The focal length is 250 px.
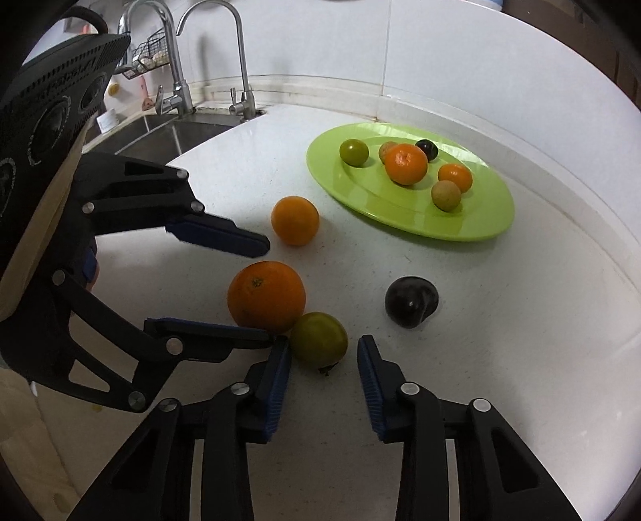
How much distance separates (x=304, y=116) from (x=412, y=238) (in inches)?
11.82

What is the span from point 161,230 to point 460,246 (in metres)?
0.256

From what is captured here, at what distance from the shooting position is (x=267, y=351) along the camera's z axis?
0.421 ft

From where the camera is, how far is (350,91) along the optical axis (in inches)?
12.69

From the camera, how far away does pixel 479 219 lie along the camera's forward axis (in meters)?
0.175

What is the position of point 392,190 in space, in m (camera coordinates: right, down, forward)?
(0.062, -0.077, 0.207)

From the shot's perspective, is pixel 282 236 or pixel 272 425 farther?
pixel 282 236

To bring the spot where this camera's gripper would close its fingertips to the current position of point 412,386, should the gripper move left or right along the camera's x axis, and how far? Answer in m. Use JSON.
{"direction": "right", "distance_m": 0.029}

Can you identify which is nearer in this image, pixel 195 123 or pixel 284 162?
pixel 284 162

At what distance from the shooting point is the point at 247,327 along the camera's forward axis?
0.116m

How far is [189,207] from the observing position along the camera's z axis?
11.2cm

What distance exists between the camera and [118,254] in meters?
0.170

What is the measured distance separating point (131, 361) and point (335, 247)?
16.4 cm

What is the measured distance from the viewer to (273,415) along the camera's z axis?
0.232ft

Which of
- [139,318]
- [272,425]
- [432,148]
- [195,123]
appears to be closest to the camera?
[272,425]

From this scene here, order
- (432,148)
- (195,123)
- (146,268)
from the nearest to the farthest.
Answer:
1. (146,268)
2. (432,148)
3. (195,123)

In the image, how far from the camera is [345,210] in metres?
0.195

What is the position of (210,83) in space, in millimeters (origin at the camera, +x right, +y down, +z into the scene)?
(-302, -513, 458)

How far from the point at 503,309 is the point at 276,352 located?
0.156 m

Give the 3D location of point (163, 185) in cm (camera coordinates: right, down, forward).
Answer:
(-9.0, -5.0, 11.0)

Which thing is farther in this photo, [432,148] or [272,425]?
[432,148]

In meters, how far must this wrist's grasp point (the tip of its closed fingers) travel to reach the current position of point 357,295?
0.037

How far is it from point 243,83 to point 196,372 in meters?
0.446

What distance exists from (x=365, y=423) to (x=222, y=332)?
0.081 meters

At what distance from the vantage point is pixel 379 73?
28.2cm

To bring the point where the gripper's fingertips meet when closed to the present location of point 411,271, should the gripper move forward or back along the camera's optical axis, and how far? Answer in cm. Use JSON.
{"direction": "forward", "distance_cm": 3.2}

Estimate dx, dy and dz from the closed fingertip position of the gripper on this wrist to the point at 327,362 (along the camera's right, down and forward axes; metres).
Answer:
(0.000, 0.004, -0.018)
